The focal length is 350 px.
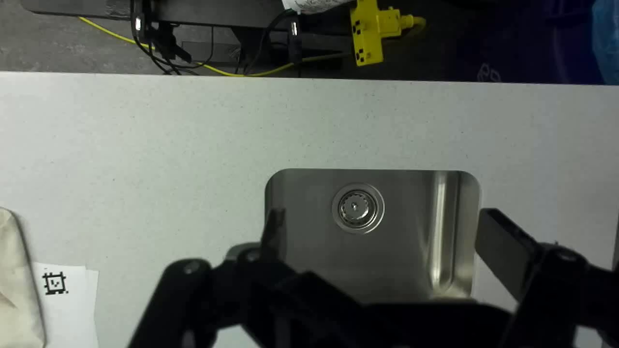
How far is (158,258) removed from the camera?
0.624 meters

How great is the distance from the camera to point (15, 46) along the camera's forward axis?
147.9 centimetres

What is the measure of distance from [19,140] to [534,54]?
1361 millimetres

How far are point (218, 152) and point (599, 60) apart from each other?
968 millimetres

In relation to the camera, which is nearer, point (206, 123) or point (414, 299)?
point (206, 123)

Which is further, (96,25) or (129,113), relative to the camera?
(96,25)

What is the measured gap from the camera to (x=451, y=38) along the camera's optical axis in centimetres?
158.7

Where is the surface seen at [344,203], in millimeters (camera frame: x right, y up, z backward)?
(74, -63, -787)

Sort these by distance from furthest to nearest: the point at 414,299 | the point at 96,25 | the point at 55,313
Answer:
the point at 96,25 → the point at 414,299 → the point at 55,313

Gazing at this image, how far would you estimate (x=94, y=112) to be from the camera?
22.69 inches

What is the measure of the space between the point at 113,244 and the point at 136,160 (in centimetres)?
15.6

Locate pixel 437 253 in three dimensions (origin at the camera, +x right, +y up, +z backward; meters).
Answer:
(0.278, -0.171, -0.775)

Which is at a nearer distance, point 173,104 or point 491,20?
point 173,104

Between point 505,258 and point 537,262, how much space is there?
2.1 cm

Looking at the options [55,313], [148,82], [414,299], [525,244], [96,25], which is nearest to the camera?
[525,244]

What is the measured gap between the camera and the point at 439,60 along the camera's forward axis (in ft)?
5.250

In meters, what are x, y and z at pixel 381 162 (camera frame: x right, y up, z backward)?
(0.121, 0.022, -0.609)

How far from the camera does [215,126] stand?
1.935 ft

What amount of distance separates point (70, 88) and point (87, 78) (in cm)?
3.2

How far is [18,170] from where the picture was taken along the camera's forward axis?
0.588 metres

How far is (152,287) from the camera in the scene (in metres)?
0.633

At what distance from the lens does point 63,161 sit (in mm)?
589

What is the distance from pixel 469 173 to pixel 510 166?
71mm
